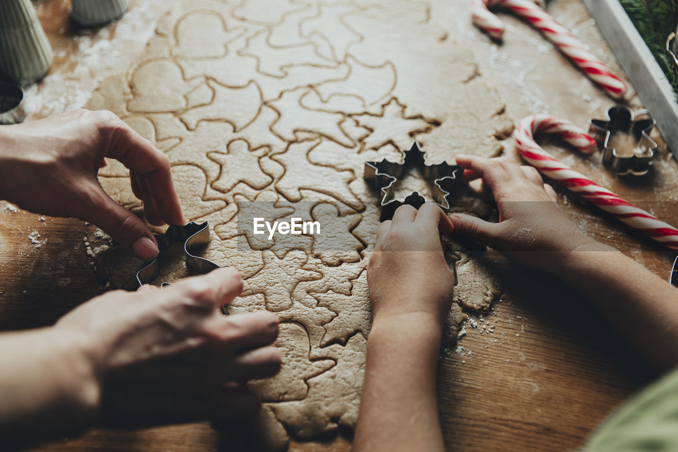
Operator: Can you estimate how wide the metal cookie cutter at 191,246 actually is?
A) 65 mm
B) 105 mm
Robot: A) 65 mm
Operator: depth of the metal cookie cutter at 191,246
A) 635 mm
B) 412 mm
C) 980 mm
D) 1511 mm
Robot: B) 412 mm
